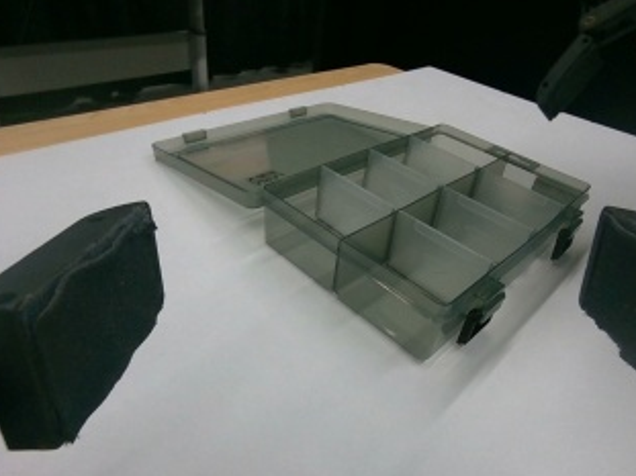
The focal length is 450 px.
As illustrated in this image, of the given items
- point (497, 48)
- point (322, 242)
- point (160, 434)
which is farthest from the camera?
point (497, 48)

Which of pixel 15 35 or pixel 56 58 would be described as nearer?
pixel 56 58

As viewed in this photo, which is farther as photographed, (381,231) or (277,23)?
(277,23)

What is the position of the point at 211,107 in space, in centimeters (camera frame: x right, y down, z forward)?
(-11.9, -14.7, 50.6)

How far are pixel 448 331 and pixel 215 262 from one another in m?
0.140

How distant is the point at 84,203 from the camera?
1.001ft

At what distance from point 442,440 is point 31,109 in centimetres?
211.5

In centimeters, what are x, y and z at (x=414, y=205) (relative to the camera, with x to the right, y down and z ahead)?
(5.9, -2.0, 26.8)

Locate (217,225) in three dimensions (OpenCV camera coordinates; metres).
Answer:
(-0.066, -0.008, 0.298)

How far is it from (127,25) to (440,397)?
2.342 meters

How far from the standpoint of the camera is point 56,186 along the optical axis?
316mm

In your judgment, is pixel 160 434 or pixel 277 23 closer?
pixel 160 434

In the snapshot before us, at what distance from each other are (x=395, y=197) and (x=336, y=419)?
17.1cm

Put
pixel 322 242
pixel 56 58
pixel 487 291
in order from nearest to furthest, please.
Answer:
pixel 487 291 < pixel 322 242 < pixel 56 58

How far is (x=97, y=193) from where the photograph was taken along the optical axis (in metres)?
0.316

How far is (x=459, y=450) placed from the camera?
184 mm

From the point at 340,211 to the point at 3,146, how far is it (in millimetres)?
306

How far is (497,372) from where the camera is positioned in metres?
0.219

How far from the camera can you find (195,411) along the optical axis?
0.620 feet

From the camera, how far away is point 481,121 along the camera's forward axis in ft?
1.681

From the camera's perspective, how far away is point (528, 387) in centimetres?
21.4

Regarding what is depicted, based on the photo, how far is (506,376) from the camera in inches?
8.58

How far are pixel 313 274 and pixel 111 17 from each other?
2233mm
